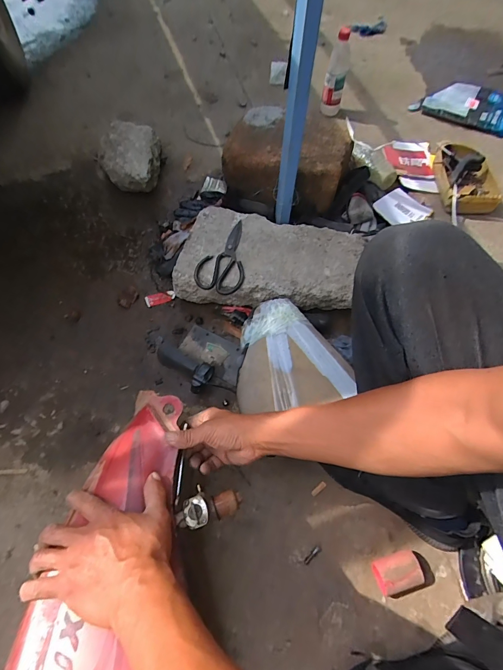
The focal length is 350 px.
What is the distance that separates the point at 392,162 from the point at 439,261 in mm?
667

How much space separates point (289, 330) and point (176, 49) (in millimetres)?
1001

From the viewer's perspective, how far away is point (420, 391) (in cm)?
35.3

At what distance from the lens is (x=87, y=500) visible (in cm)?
39.8

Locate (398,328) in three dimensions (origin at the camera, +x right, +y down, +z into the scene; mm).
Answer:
(163, -7, 382)

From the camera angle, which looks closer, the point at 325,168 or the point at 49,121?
the point at 325,168

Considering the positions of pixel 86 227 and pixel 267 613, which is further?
pixel 86 227

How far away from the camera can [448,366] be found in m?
0.370

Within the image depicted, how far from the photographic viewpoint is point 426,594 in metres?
0.553

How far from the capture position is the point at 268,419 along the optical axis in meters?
0.454

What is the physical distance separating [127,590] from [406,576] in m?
0.441

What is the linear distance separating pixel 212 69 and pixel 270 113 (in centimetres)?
36.7

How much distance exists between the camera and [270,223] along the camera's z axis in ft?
2.558

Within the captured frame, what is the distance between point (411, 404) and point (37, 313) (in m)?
0.789

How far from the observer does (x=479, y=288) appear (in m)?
0.342

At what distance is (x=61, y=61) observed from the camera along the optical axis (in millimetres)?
1105

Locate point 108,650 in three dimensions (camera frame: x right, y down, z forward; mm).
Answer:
(-131, 290, 318)

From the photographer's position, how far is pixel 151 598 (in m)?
0.288

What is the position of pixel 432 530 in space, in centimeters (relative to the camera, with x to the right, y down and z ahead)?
(28.1, 30.4, 53.7)

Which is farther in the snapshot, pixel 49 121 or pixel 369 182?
pixel 49 121

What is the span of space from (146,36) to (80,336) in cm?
93.3

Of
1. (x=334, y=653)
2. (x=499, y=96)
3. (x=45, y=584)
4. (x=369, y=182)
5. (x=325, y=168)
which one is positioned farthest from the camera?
(x=499, y=96)

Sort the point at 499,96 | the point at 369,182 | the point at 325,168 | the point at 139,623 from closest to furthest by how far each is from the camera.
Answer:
the point at 139,623
the point at 325,168
the point at 369,182
the point at 499,96
